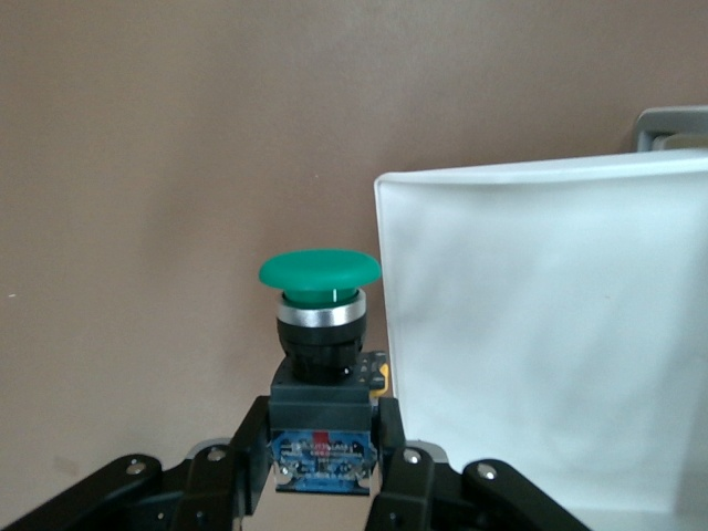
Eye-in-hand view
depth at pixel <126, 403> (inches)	16.9
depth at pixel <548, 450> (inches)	12.2
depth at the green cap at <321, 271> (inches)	5.0
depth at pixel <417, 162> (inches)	12.4
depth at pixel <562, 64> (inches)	11.0
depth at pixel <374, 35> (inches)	11.4
